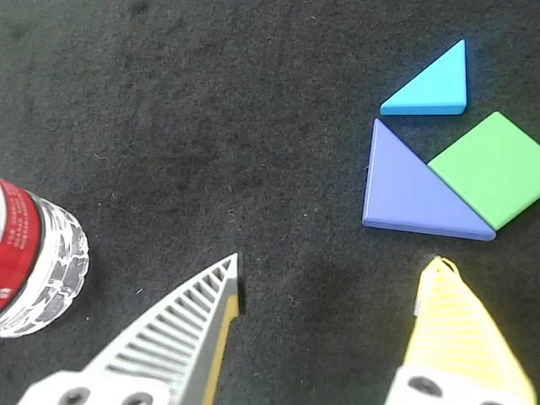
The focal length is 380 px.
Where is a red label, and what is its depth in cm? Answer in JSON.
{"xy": [15, 248], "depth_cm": 13.3}
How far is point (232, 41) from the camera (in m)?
0.21
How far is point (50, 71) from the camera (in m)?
0.23
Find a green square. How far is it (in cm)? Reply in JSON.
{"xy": [494, 169], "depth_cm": 14.3}
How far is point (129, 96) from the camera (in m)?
0.21
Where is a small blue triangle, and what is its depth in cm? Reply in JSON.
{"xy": [434, 84], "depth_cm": 16.2}
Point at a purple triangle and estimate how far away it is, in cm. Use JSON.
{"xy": [405, 194], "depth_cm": 14.7}
